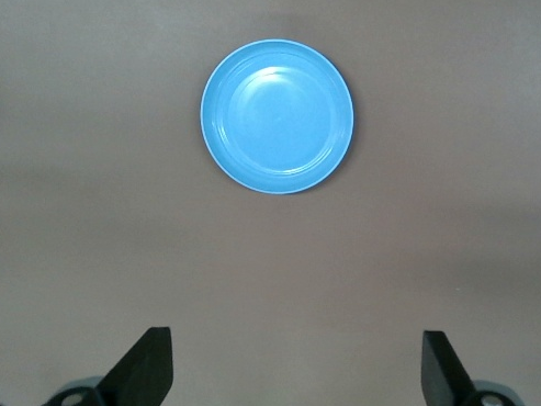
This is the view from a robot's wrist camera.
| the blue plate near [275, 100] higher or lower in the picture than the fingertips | Higher. |
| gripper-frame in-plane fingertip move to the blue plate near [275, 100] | Left: 5.5 cm, up: 12.3 cm. |
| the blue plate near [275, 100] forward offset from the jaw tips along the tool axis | 41.4 cm. |
